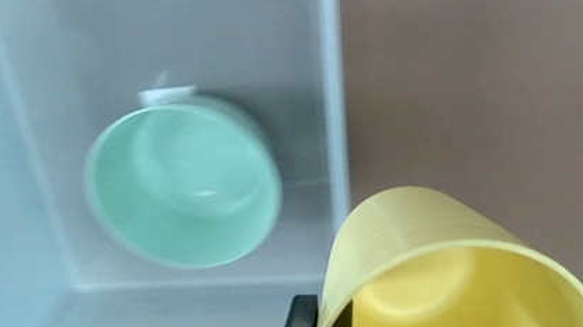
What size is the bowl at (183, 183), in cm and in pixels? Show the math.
True span ≈ 12.4 cm
Edge pixels: (124, 117), (249, 252)
Span in the image = √((249 - 124)² + (252 - 117)²) = 184 px
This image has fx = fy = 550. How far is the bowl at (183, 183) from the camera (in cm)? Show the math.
Depth = focal length × true span / span in the image = 550 × 12.4 / 184 = 37.1 cm
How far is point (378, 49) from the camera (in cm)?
36.0
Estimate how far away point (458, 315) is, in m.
0.22
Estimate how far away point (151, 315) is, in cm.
42.9
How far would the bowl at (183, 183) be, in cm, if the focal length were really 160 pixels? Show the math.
Depth = focal length × true span / span in the image = 160 × 12.4 / 184 = 10.8 cm
